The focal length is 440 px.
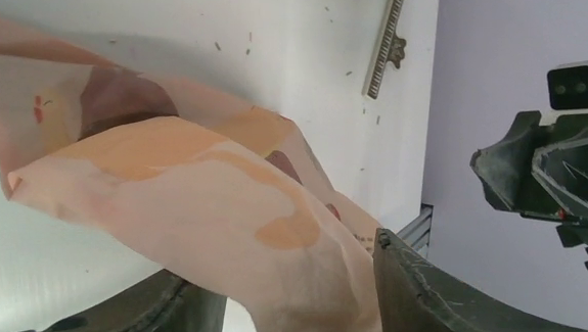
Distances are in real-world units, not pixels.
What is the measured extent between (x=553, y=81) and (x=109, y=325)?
0.447 meters

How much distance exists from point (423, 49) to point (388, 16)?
0.524 ft

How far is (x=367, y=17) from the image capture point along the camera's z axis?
50.1 cm

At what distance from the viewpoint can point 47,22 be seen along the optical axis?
21.9cm

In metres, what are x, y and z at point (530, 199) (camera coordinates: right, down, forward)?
(0.204, 0.029, 0.371)

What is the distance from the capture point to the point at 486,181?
1.153ft

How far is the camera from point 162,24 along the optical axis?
274 mm

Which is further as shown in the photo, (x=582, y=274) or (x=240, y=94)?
(x=582, y=274)

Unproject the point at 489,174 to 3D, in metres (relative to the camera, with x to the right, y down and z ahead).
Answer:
(0.159, 0.007, 0.352)

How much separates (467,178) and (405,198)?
160mm

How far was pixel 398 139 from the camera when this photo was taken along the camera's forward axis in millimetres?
632

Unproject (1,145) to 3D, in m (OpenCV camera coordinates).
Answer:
(-0.131, -0.009, 0.200)

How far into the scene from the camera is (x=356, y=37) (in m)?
0.485

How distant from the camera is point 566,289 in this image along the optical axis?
0.722 metres

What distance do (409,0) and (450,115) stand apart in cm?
25.7

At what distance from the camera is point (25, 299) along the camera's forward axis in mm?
226

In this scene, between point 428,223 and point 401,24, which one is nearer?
point 401,24

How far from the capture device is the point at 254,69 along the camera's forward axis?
1.151ft

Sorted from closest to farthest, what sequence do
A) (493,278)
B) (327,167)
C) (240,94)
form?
(240,94)
(327,167)
(493,278)

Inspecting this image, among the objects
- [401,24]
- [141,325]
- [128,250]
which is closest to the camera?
[141,325]

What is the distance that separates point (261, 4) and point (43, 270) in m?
0.240

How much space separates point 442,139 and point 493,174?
1.483ft

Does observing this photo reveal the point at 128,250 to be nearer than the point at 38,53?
No
